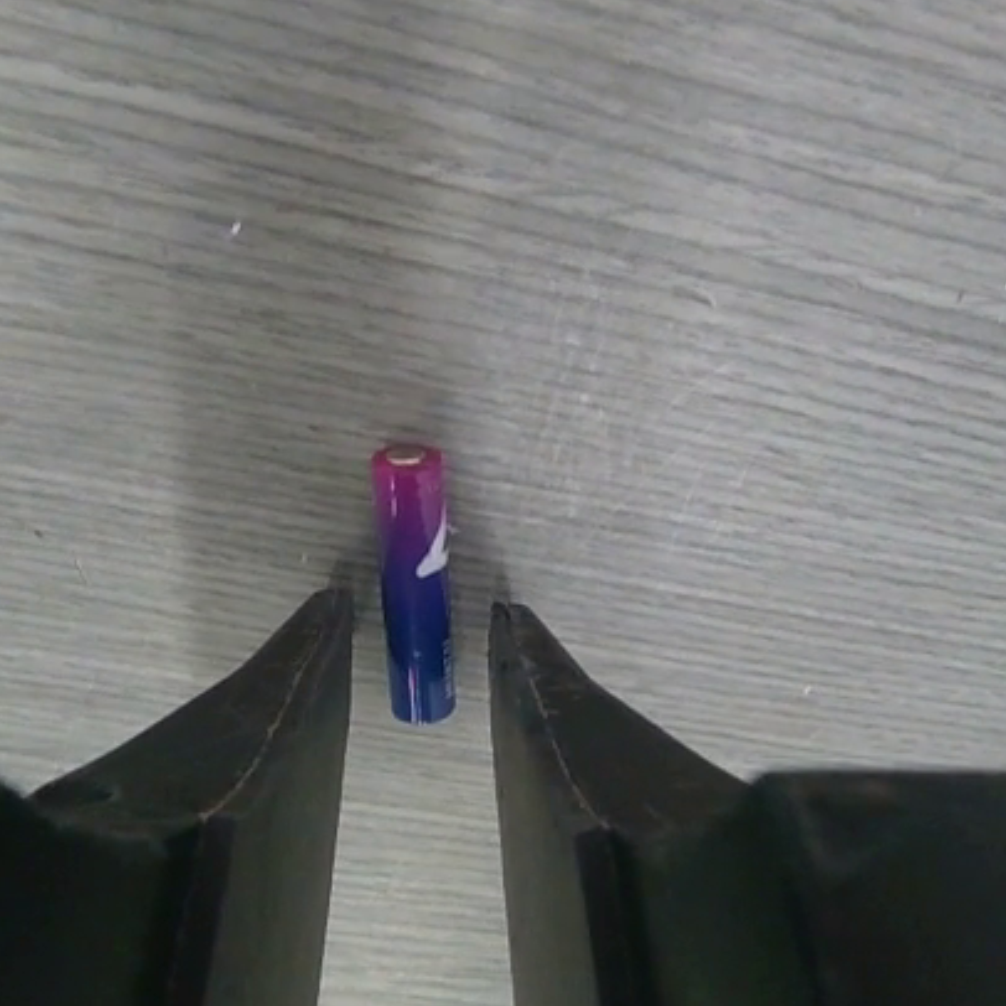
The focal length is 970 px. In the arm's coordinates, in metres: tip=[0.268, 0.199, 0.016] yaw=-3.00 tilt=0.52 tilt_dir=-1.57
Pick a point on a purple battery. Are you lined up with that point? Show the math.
Purple battery: at (407, 474)
Spot straight below the gripper: (416, 616)
Error right in the image ≈ -0.002 m
Error up in the image ≈ 0.026 m
Image right, in the arm's axes = (cos(yaw), sin(yaw)) = (cos(-3.00), sin(-3.00)) = (-0.990, -0.141)
Image up, in the arm's axes = (-sin(yaw), cos(yaw)) = (0.141, -0.990)
Move = error right · image right + error up · image up = -0.002 · (-0.990, -0.141) + 0.026 · (0.141, -0.990) = (0.006, -0.025) m
Target = tip + move = (0.268, 0.199) + (0.006, -0.025) = (0.274, 0.174) m
Distance to move = √(0.006² + (-0.025)²) = 0.026 m
Lined up (within 0.02 m)? 0.026 ≥ 0.02, so no
